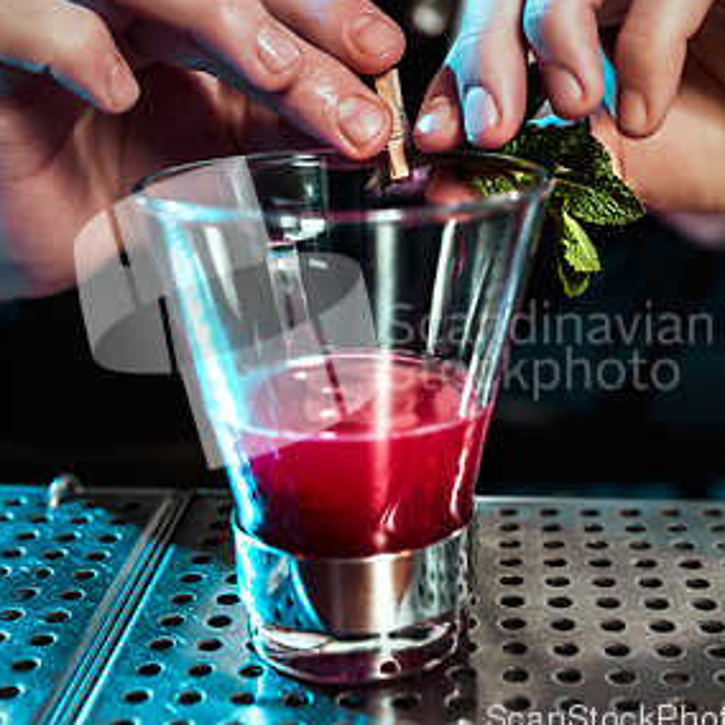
how far away is the mint sprig @ [570, 187] from the glass rim @ [348, 215] I get 3.5 inches.
How far does point [583, 154] sit from the red drink in glass @ [366, 455]? roughly 4.1 inches
What's the range from the camera to the red drink in glass @ [366, 455]? Somewhere near 11.5 inches.
What's the depth of the mint sprig in this frame? The mint sprig sits about 13.8 inches away.
Is point [583, 154] or is point [261, 351] the farther one from the camera? Point [583, 154], by depth.
From the camera, how far is the cocktail glass @ [345, 386]? That's 11.8 inches.
